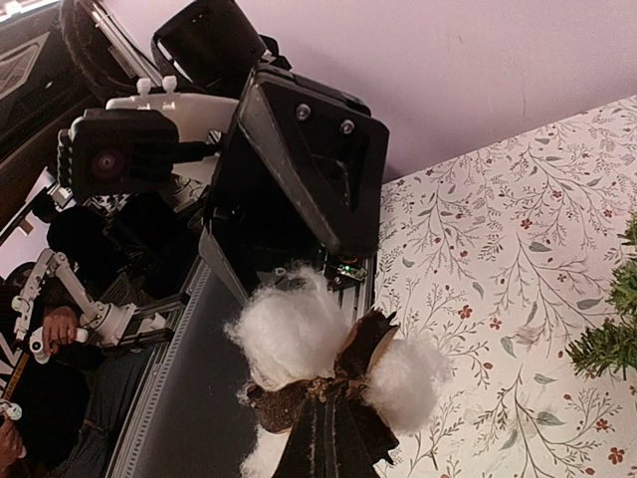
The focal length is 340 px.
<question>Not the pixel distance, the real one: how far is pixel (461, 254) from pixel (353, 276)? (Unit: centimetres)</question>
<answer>~17 centimeters</answer>
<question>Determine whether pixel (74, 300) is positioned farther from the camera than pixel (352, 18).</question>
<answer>yes</answer>
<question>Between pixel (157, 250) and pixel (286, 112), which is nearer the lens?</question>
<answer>pixel (286, 112)</answer>
